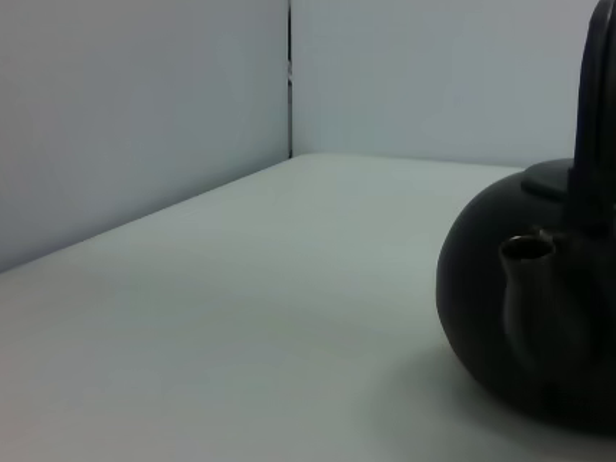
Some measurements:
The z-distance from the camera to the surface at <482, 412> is 0.349 m.
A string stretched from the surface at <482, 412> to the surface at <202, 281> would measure 0.207 m.
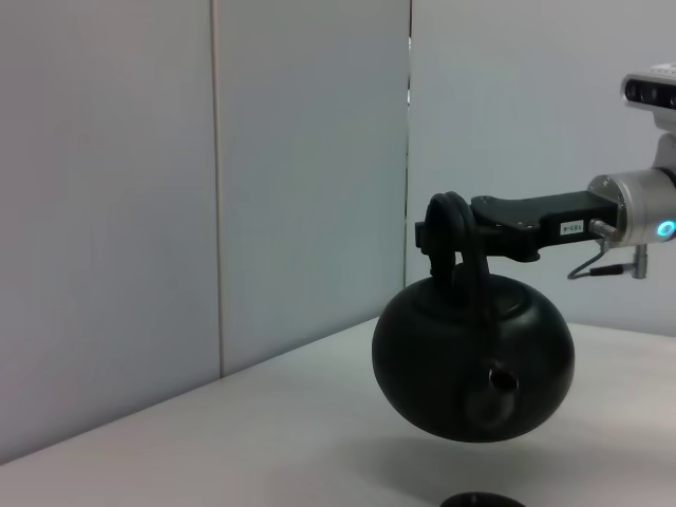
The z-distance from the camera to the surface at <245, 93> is 0.639 m.
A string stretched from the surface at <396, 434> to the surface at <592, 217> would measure 0.223 m.
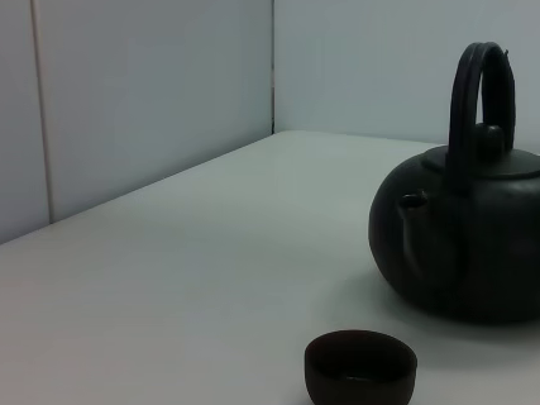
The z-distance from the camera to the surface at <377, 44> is 0.901 m.
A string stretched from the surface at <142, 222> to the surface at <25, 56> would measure 0.160 m.
